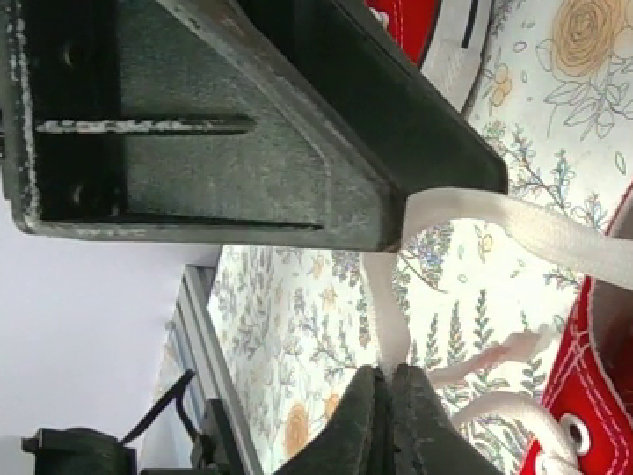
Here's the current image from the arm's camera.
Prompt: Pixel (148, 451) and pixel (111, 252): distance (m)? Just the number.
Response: 0.21

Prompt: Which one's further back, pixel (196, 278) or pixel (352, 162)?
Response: pixel (196, 278)

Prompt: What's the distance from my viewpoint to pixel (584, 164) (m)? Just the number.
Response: 0.26

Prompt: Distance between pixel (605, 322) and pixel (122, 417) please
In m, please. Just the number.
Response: 0.79

